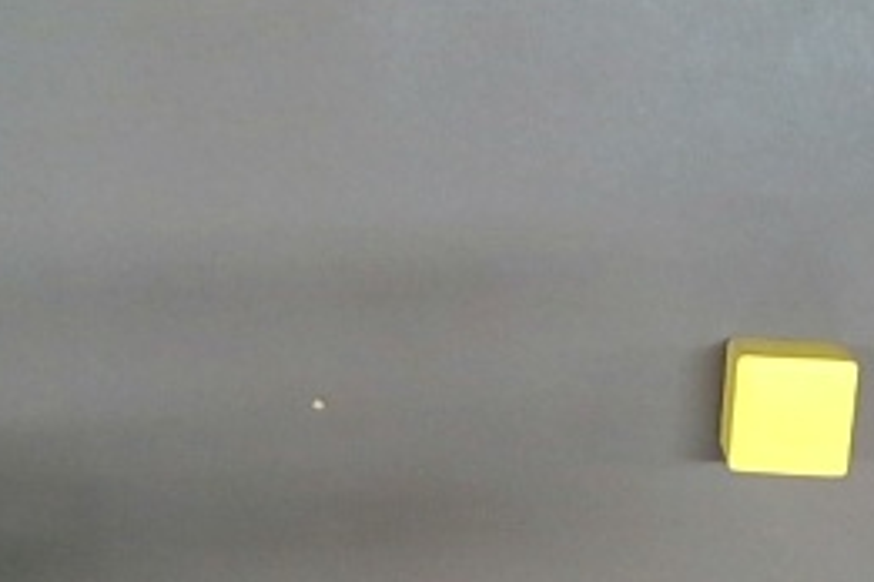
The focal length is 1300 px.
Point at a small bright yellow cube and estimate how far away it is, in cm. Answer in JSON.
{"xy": [785, 389], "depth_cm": 53.4}
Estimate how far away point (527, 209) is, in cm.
56.2
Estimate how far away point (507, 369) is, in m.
0.580
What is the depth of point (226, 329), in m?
0.579
